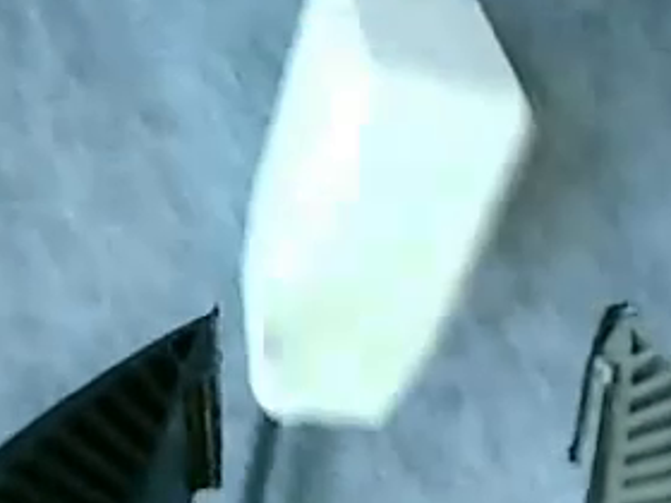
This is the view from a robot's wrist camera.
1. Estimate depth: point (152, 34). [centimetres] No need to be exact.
13cm
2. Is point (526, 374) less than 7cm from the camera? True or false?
false
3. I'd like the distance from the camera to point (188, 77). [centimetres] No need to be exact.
14cm
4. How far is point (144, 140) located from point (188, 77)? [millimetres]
11mm
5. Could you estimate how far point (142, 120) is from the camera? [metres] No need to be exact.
0.14m
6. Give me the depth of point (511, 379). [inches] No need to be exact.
7in
